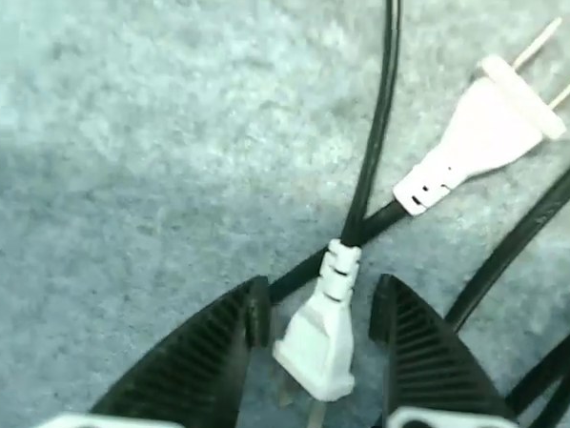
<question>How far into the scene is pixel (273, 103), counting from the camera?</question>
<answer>0.109 meters</answer>
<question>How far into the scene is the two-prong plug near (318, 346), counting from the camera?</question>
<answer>0.110 meters</answer>
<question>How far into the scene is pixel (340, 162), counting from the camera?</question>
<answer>0.111 meters</answer>
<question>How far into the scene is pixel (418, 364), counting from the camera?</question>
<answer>0.088 meters</answer>
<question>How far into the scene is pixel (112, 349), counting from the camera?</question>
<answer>0.136 meters</answer>
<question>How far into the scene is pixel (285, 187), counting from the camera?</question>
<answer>0.115 meters</answer>
